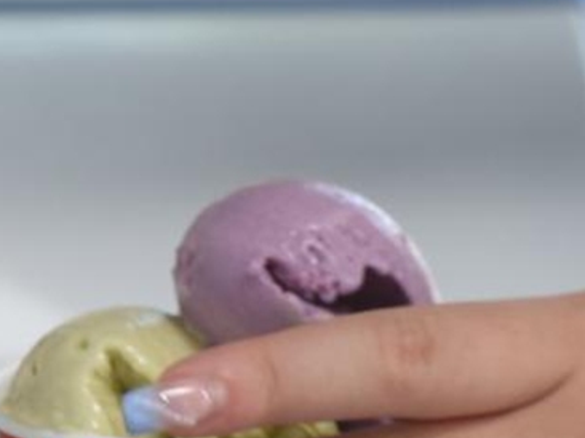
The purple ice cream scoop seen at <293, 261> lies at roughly 75.1 cm from the camera.
